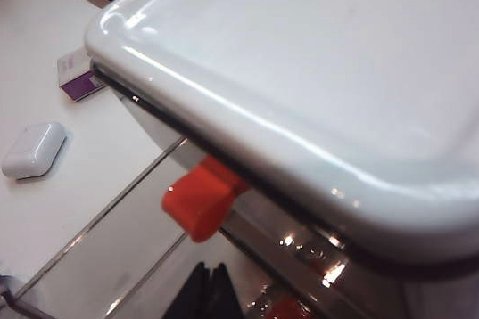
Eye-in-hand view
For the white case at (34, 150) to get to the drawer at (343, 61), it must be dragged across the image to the right.
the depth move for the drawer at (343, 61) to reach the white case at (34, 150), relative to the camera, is farther
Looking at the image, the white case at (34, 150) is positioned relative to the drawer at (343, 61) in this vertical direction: down.
